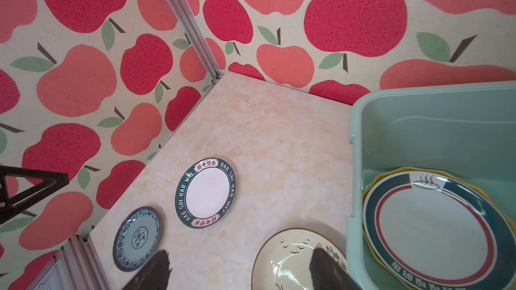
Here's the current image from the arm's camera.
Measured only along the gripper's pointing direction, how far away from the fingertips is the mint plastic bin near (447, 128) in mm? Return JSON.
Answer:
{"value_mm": 199}
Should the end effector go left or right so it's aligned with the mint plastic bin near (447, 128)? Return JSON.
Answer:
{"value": "right"}
